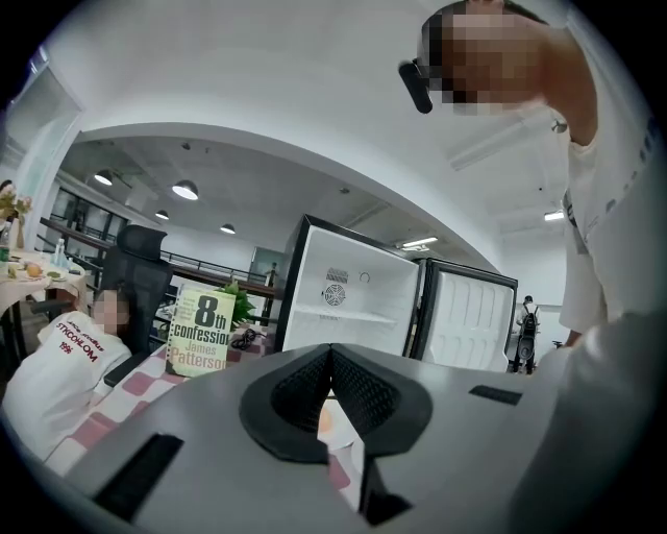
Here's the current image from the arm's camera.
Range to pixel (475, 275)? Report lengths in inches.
Looks like 16.1 inches.

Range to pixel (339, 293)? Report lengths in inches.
Looks like 23.1 inches.

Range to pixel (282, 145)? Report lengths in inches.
Looks like 43.1 inches.

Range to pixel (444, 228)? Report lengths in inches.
Looks like 72.0 inches.

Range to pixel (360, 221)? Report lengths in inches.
Looks like 158.4 inches.

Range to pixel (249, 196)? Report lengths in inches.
Looks like 134.9 inches.

